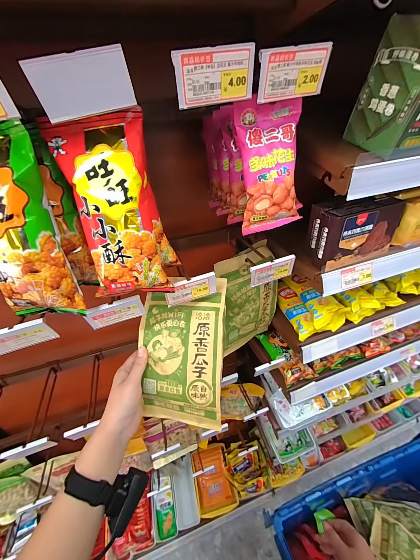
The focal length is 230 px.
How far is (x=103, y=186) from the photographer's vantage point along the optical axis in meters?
0.244

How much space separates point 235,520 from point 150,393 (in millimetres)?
1189

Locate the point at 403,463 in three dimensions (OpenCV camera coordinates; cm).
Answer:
(68.9, 65.4, 81.9)

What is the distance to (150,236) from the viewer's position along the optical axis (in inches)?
11.09

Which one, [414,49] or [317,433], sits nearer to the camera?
[414,49]

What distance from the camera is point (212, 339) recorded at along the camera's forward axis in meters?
0.372

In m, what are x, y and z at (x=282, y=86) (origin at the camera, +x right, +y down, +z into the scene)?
(0.081, -0.215, 0.255)

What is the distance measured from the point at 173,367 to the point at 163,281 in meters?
0.163

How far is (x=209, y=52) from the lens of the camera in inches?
8.45

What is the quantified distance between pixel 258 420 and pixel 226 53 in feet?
3.755

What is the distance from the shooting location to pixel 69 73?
0.196 meters

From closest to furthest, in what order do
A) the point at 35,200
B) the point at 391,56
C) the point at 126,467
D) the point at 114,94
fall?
1. the point at 114,94
2. the point at 35,200
3. the point at 391,56
4. the point at 126,467

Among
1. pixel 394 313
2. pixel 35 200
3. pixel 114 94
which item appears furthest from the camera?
pixel 394 313

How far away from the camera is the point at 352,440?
1174mm

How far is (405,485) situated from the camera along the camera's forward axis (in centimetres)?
79.4

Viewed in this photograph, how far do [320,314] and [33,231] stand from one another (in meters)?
0.527

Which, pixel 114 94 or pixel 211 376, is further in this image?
pixel 211 376

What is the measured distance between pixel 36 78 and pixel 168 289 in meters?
0.238

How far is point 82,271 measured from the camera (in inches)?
12.69

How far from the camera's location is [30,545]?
0.279m

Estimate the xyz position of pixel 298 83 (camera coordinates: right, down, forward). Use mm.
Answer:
(100, -220, 259)

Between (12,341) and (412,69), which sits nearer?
(412,69)

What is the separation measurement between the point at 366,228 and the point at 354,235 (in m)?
0.023
